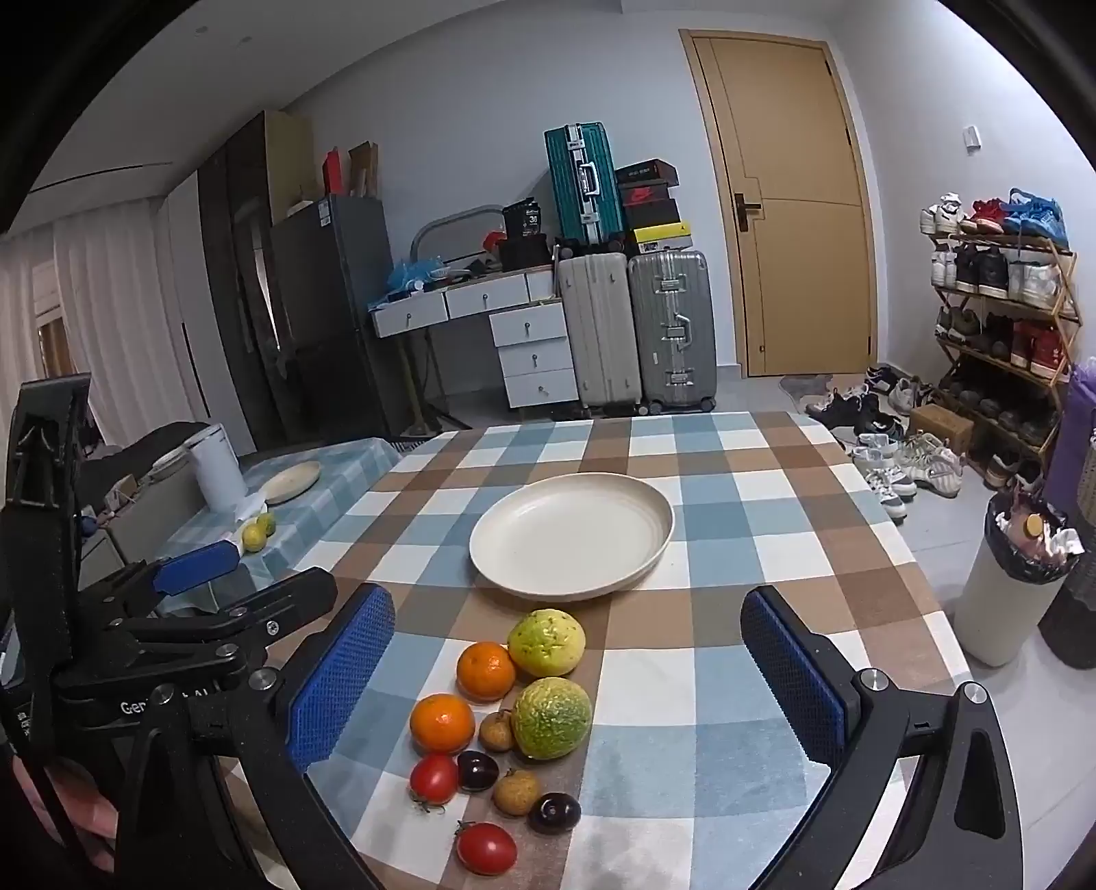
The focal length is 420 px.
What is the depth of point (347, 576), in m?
0.415
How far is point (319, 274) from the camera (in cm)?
176.4
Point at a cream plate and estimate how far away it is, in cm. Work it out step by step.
Position in the image: (580, 536)
Opposite edges: (471, 551), (673, 522)
Apparent size = √((673 - 471)² + (551 - 522)²) = 204 px
Physical size ≈ 19.4 cm
Depth = focal length × physical size / apparent size = 420 × 19.4 / 204 = 39.9 cm
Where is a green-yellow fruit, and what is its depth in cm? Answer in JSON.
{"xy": [546, 644], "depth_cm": 25.5}
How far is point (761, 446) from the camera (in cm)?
52.6
